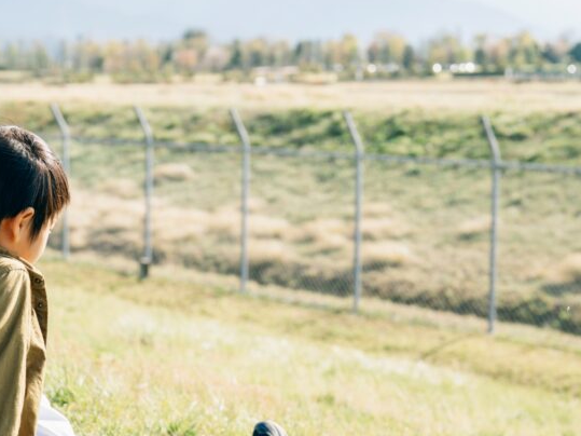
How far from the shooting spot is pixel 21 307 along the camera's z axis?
9.81 ft

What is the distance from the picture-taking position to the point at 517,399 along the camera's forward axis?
394 inches

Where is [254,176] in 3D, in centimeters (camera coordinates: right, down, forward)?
(-77, -89, 2402)

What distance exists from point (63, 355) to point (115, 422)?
5.56ft

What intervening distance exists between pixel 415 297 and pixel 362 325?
8.67ft

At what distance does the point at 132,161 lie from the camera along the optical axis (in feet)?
86.7

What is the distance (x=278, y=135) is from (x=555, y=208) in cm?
1124

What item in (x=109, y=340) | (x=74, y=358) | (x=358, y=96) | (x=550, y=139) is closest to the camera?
(x=74, y=358)

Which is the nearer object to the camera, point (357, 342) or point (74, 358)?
point (74, 358)

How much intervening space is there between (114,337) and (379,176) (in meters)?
15.1

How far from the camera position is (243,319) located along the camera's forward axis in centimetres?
1314

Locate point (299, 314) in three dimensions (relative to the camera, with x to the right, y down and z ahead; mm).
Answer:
(104, 1170, 13488)

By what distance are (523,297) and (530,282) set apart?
0.63 m

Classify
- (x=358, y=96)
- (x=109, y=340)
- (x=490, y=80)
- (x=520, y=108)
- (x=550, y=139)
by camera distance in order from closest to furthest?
(x=109, y=340) < (x=550, y=139) < (x=520, y=108) < (x=358, y=96) < (x=490, y=80)

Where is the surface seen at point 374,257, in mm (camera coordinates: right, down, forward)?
(1253, 592, 16785)

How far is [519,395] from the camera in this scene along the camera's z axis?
1028cm

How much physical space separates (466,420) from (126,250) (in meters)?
11.1

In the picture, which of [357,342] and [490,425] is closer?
[490,425]

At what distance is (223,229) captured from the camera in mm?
18996

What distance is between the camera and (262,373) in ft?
25.6

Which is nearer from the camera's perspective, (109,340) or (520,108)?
(109,340)

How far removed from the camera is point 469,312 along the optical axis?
597 inches

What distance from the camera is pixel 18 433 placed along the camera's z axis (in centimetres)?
300
